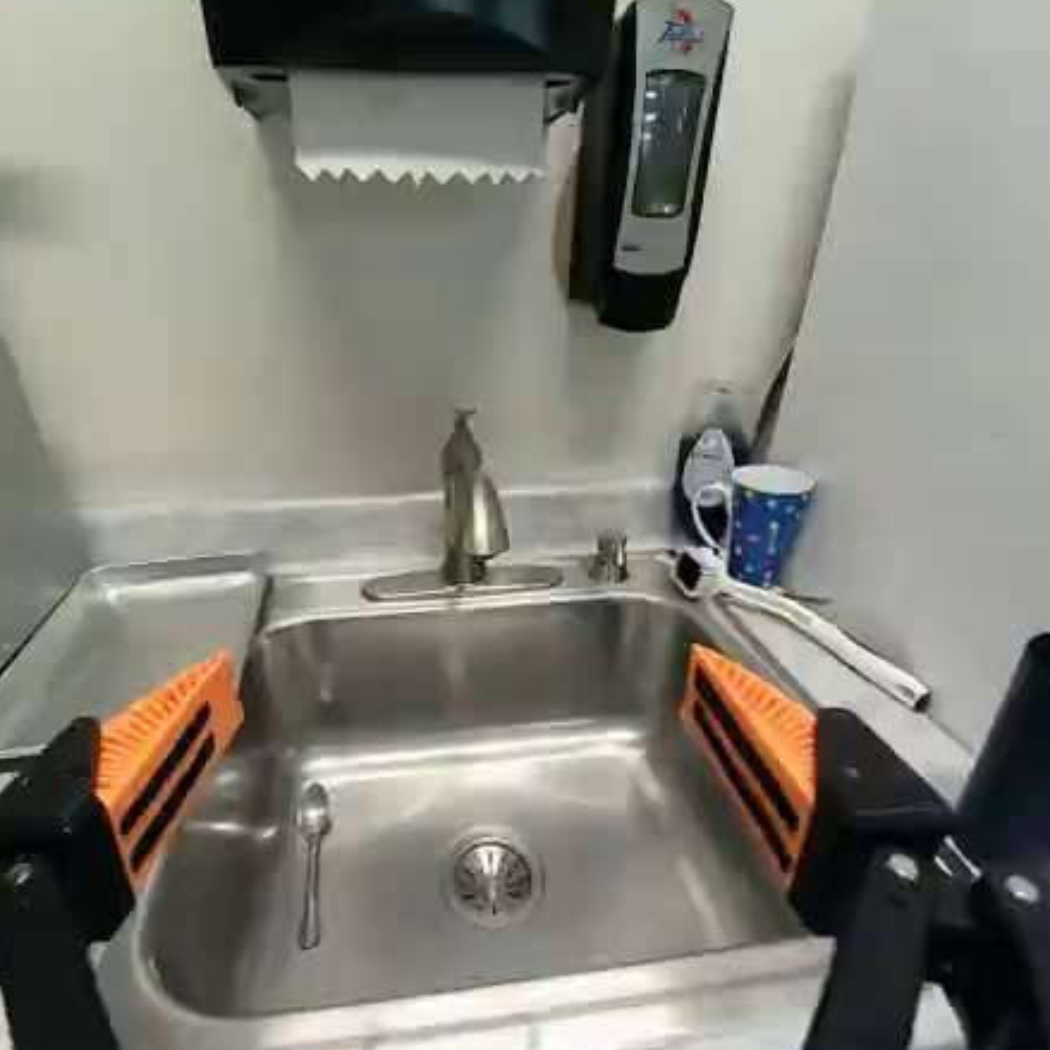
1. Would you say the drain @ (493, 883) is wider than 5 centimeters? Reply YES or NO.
YES
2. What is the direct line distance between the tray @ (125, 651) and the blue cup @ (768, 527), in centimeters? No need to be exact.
76 centimeters
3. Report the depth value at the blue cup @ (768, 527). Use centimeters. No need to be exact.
67 centimeters
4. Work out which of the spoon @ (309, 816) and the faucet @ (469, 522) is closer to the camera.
the faucet
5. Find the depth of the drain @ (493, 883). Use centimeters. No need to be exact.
62 centimeters
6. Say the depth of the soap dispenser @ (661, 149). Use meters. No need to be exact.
0.55 meters
